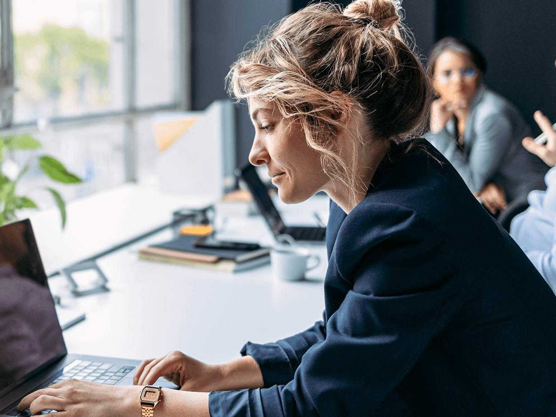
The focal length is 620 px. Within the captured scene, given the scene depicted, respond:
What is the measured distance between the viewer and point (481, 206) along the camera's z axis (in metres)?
0.93

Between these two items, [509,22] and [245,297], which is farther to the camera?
[509,22]

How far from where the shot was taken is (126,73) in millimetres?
3615

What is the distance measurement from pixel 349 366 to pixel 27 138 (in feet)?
4.20

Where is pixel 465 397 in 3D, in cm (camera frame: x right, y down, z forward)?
(26, 27, 90)

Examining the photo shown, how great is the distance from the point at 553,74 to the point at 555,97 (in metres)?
0.14

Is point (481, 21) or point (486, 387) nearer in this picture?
point (486, 387)

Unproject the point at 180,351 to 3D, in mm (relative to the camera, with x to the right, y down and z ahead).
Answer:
(-184, 271, 1156)

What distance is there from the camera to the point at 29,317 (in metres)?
1.11

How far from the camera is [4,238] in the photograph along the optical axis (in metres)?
1.10

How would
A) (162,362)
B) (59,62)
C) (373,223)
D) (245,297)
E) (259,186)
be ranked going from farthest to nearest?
(59,62)
(259,186)
(245,297)
(162,362)
(373,223)

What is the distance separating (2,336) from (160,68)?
328 centimetres

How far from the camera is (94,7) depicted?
3.48 metres

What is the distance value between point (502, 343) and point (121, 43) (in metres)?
3.20

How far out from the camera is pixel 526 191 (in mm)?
3243

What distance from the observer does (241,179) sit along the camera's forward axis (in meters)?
2.33

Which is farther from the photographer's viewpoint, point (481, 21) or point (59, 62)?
point (59, 62)

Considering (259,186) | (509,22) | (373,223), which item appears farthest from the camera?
(509,22)

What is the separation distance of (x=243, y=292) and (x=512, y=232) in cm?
101

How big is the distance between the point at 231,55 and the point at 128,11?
0.81 metres

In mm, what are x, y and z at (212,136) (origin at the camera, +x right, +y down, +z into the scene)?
(-302, -330, 2809)

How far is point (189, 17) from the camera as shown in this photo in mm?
4153

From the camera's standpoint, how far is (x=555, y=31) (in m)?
3.72
